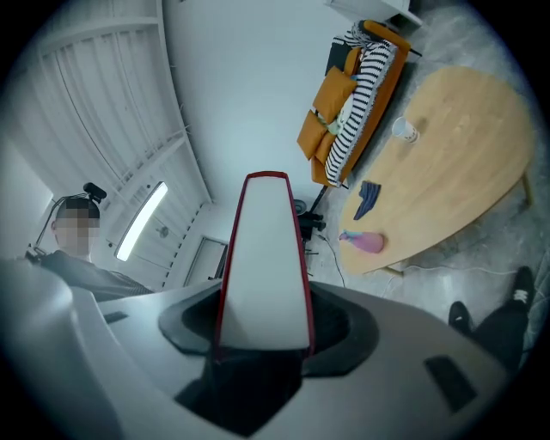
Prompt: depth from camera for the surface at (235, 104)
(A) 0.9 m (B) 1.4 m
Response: (B)

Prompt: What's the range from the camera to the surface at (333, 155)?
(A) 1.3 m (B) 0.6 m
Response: (A)

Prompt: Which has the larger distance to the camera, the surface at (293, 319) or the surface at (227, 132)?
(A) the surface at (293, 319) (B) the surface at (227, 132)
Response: (B)

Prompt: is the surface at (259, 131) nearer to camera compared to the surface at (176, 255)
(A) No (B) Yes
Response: (B)

